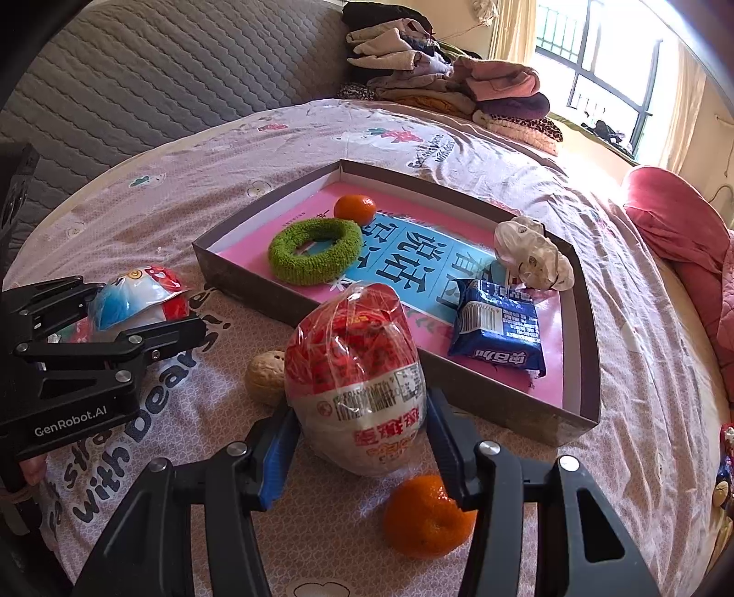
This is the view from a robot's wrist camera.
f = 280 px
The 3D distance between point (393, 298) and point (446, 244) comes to 6.6 inches.
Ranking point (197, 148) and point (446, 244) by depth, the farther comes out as point (197, 148).
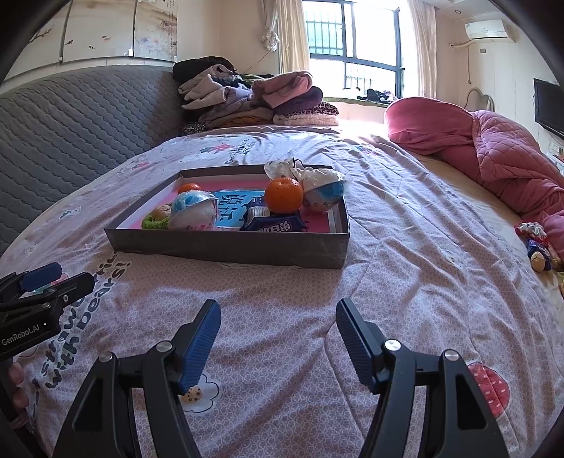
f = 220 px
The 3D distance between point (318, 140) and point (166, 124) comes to 38.8 inches.
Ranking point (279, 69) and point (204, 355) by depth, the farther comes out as point (279, 69).
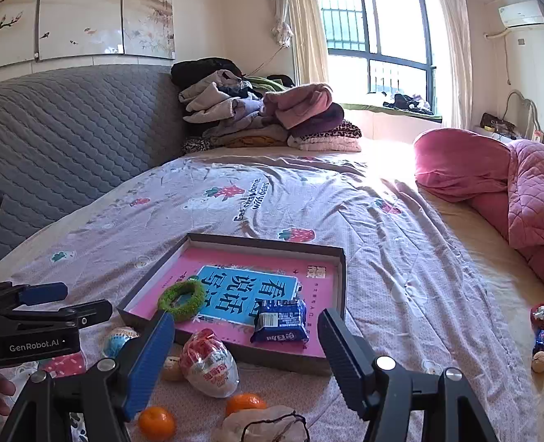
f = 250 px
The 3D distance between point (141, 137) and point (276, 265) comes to 40.3 inches.
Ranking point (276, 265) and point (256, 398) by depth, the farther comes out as point (276, 265).
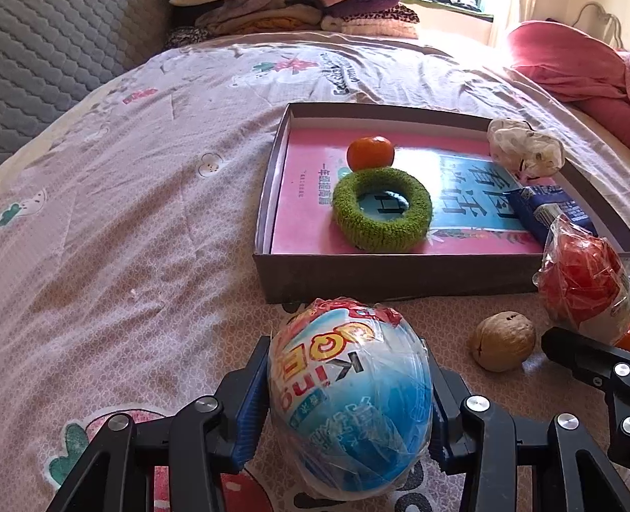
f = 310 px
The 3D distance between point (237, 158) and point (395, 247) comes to 6.7 inches.
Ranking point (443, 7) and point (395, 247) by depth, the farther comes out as point (443, 7).
